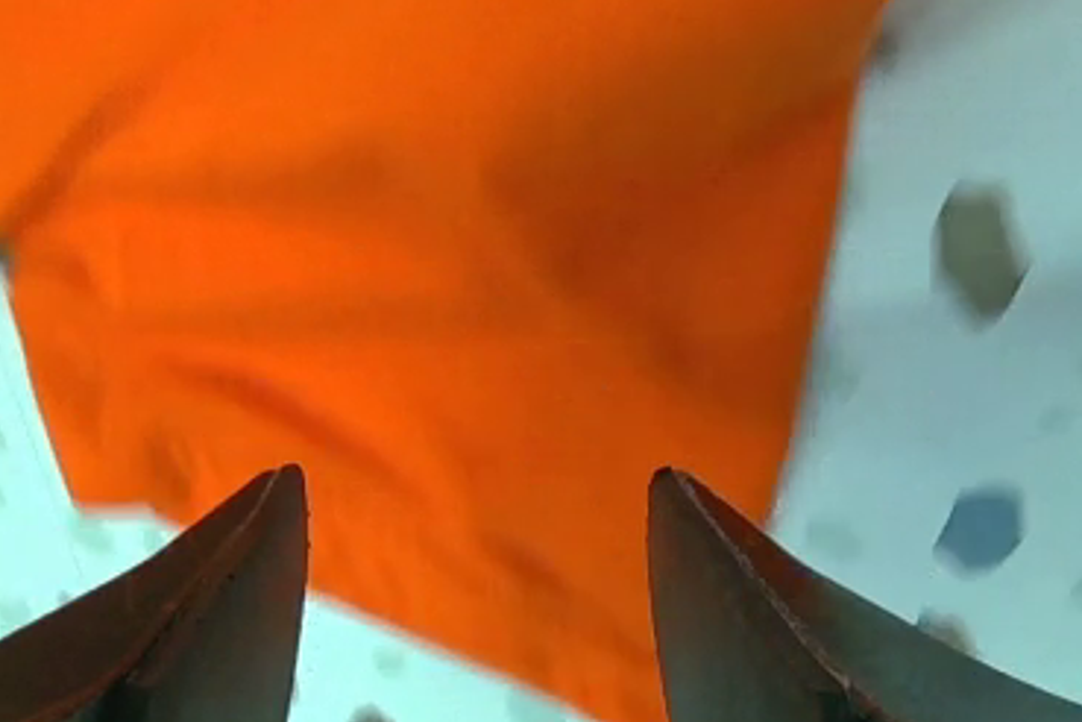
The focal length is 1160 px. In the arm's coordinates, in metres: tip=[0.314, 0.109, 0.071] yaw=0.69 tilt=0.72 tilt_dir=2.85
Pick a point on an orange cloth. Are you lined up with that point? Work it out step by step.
Orange cloth: at (385, 13)
Spot straight below the gripper: (629, 373)
Offset right in the image ≈ -0.044 m
Offset up in the image ≈ 0.060 m
Image right, in the arm's axes = (cos(yaw), sin(yaw)) = (cos(0.69), sin(0.69)) = (0.771, 0.637)
Image up, in the arm's axes = (-sin(yaw), cos(yaw)) = (-0.637, 0.771)
Move = offset right × image right + offset up × image up = -0.044 × (0.771, 0.637) + 0.060 × (-0.637, 0.771) = (-0.072, 0.018) m
New position = tip + move = (0.314, 0.109) + (-0.072, 0.018) = (0.242, 0.127) m
Length of the move = √((-0.072)² + 0.018²) = 0.074 m
Lined up (within 0.02 m)? 0.074 ≥ 0.02, so no
